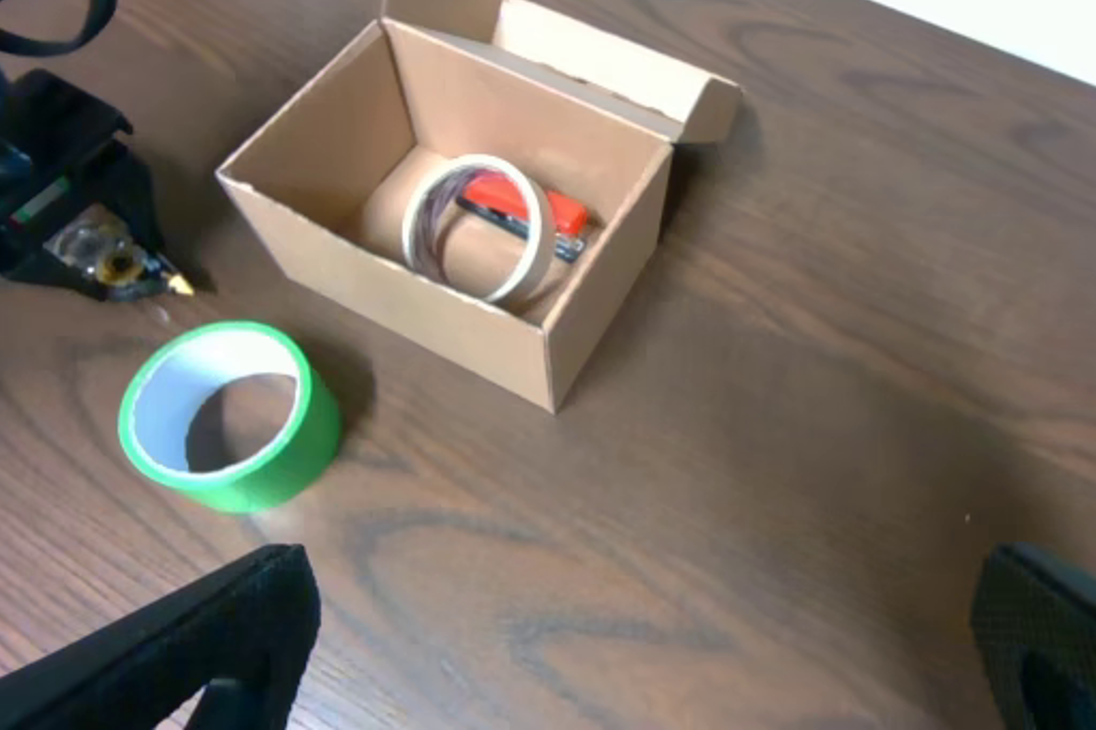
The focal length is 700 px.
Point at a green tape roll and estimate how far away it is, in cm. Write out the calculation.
Position in the image: (230, 352)
Edge pixels: (171, 343), (284, 502)
Span in the image = sqrt((284 - 171)^2 + (502 - 343)^2) = 195 px
Actual span ≈ 9.9 cm
Depth = focal length * actual span / span in the image = 700 * 9.9 / 195 = 35.5 cm
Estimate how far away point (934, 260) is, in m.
0.470
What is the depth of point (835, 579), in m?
0.368
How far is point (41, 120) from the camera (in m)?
0.325
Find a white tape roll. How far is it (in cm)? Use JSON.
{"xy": [534, 262], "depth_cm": 39.1}
